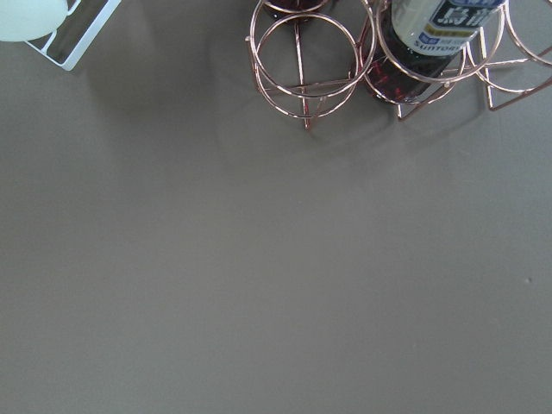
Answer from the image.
pixel (408, 15) depth value - 0.256 m.
pixel (317, 392) depth value - 0.386 m.
pixel (15, 390) depth value - 0.389 m.
pixel (64, 128) depth value - 0.392 m.
pixel (75, 131) depth value - 0.392 m.
